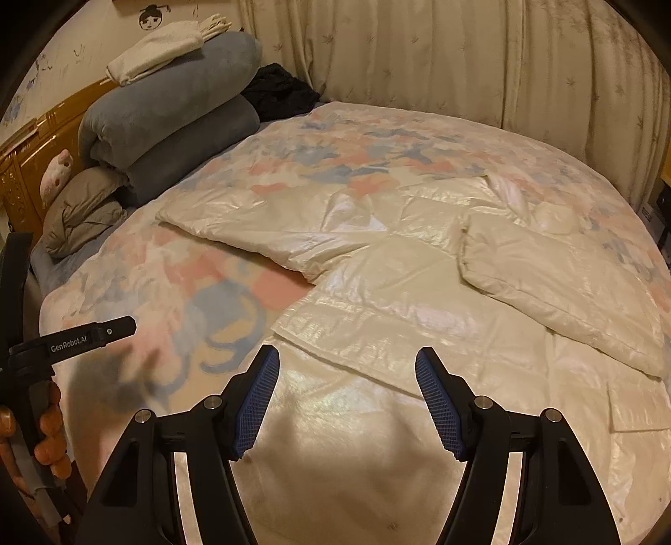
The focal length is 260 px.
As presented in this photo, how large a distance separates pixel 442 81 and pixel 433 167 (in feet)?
3.733

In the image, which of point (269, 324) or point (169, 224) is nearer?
point (269, 324)

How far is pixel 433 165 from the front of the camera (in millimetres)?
594

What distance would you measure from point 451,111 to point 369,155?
1123mm

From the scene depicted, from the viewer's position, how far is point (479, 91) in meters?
1.057

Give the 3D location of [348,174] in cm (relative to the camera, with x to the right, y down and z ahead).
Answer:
(1.8, -24.7, 55.5)

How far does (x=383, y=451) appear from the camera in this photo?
0.195m

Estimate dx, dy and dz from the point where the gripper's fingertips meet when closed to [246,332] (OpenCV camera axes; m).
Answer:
(-0.110, 0.022, 0.154)

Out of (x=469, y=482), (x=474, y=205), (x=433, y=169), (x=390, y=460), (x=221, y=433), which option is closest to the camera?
(x=469, y=482)

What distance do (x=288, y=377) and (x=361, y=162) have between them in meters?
0.540

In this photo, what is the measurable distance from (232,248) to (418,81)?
1575mm

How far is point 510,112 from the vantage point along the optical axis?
1.047m

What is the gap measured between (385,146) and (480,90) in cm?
109.7

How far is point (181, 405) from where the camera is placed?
21.4 cm

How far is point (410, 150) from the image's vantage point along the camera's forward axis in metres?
0.659

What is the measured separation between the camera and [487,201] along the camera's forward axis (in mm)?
404

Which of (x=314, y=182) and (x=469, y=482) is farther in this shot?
(x=314, y=182)

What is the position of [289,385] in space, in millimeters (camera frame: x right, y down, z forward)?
(-51, 104, 239)

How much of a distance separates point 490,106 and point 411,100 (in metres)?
0.511

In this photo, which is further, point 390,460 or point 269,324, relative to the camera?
point 269,324

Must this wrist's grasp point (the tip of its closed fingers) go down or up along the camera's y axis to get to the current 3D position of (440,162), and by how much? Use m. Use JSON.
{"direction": "up", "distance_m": 0.358}

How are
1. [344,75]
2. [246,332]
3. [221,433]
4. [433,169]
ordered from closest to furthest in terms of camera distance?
[221,433] < [246,332] < [433,169] < [344,75]

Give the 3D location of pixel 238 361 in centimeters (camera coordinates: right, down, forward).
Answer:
(-11.1, 8.7, 25.7)

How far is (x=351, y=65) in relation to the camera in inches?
49.46

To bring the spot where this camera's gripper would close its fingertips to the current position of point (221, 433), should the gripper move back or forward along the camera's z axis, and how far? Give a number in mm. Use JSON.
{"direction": "back", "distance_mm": 64}

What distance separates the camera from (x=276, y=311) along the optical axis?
30.4 centimetres

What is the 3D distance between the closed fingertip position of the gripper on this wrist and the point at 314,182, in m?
0.479
